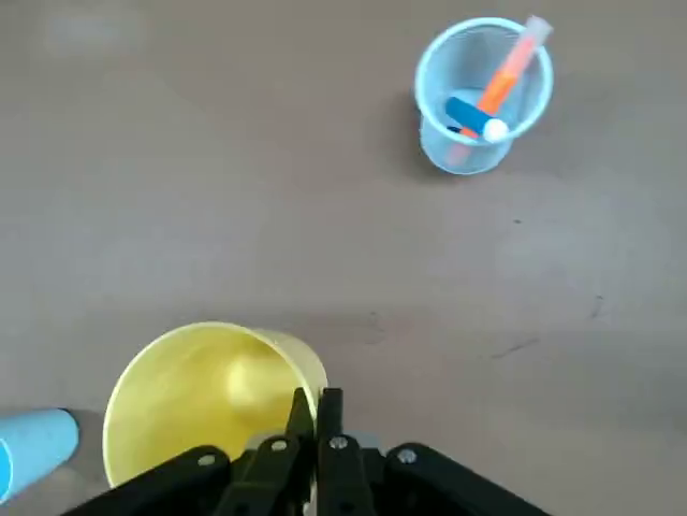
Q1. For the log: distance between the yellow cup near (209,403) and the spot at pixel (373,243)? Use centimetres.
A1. 23.6 centimetres

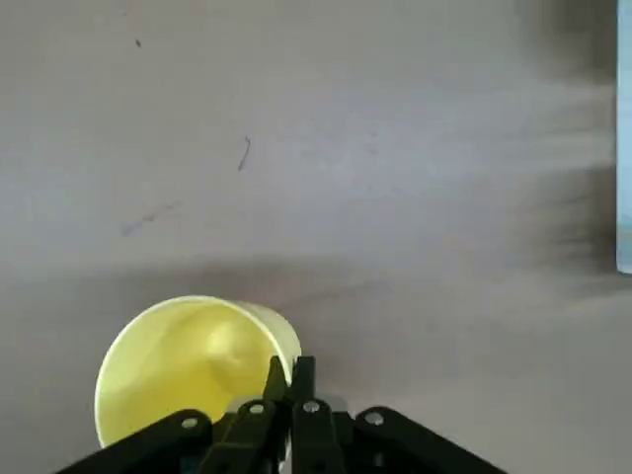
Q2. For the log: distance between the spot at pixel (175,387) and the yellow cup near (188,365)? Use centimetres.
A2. 1.3 centimetres

